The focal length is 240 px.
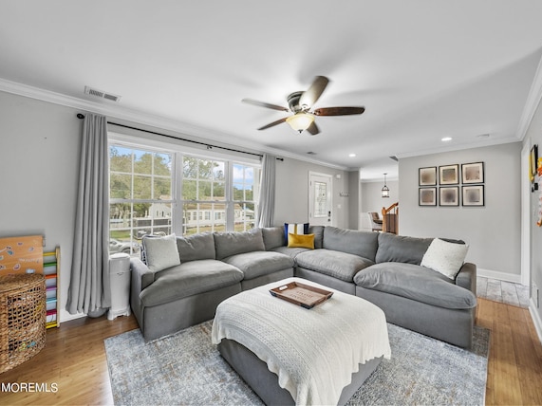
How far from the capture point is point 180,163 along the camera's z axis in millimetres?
3609

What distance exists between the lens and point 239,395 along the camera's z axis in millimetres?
1599

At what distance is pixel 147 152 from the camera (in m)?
3.34

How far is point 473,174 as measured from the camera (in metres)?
4.53

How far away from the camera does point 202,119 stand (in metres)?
3.30

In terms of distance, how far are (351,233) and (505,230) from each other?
9.09ft

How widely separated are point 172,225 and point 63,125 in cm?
174

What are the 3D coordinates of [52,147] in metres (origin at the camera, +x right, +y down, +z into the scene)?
(-2.37, -0.60, 2.55)

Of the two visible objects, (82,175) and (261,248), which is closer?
(82,175)

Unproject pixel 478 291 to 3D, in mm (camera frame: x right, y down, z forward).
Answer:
(3120, 1333, 3646)

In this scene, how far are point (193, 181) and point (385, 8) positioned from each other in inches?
124

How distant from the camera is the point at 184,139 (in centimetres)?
360

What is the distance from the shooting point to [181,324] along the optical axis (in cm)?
242

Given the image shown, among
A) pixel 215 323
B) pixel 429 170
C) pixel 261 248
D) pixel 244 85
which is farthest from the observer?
pixel 429 170

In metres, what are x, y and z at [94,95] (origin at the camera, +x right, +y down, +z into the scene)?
(-1.93, -1.18, 2.57)

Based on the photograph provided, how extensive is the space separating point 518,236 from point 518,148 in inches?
58.3

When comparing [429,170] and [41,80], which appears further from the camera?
[429,170]

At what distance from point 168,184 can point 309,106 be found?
92.9 inches

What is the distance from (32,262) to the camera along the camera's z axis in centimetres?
233

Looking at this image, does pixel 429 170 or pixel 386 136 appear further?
pixel 429 170

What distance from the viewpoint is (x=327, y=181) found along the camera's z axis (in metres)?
6.53

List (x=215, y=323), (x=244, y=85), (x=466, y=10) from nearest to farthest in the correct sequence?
(x=466, y=10)
(x=215, y=323)
(x=244, y=85)

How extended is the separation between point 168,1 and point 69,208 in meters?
2.41
